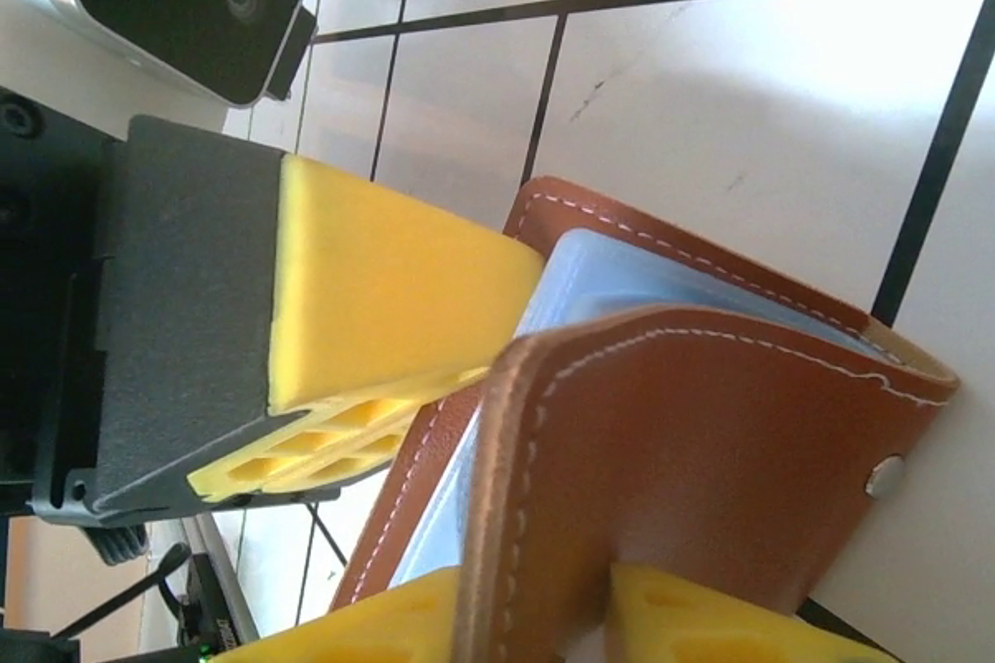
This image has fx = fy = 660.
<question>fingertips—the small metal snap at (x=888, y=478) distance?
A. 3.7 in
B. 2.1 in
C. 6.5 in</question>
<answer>B.</answer>
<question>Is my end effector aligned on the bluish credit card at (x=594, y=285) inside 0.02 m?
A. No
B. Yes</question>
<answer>A.</answer>
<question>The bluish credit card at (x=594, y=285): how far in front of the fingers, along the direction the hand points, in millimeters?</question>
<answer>6 mm</answer>
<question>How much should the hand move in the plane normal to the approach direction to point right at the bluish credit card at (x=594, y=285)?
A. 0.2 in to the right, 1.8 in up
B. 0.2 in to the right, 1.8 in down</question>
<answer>A.</answer>
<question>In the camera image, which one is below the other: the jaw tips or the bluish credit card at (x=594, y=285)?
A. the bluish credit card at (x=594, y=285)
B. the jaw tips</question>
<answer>B.</answer>
